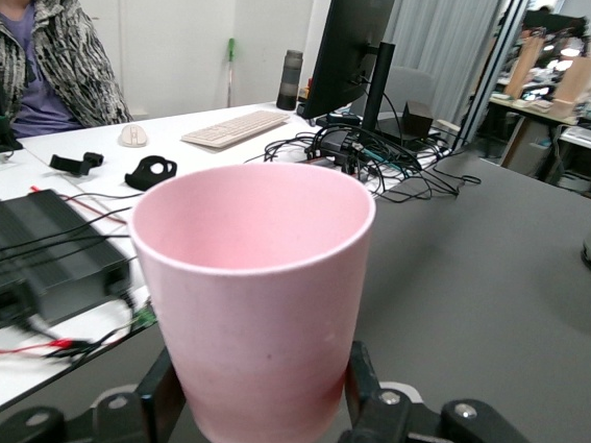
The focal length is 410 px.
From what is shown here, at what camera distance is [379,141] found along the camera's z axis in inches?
45.76

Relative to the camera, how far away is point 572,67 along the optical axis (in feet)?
7.853

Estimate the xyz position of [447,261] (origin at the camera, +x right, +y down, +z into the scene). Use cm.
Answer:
(29.8, 7.8, 79.2)

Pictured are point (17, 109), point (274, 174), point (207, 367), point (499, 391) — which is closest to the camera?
point (207, 367)

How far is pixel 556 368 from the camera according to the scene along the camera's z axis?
58.6 centimetres

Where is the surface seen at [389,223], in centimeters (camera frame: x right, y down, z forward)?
(20.5, 0.5, 88.6)

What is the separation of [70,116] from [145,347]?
1.173 metres

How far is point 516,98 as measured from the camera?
2.647m

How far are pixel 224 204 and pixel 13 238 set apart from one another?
1.745 ft

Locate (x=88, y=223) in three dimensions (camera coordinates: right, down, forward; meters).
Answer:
(-0.310, 0.003, 0.598)

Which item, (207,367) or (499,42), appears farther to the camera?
(499,42)

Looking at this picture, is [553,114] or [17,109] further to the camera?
[553,114]

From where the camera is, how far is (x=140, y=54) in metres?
2.191

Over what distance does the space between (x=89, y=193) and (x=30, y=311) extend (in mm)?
349

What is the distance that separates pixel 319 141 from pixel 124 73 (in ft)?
5.080

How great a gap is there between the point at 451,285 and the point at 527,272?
204 mm

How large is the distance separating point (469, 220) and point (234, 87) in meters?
2.199

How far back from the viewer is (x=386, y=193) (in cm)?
102.1

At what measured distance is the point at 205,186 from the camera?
0.472 ft

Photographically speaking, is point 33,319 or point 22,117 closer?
point 33,319

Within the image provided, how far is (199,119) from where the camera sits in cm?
129.3

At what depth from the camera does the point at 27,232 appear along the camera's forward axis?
557mm

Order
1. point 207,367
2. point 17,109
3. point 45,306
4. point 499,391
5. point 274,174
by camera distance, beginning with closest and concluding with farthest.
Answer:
1. point 207,367
2. point 274,174
3. point 45,306
4. point 499,391
5. point 17,109
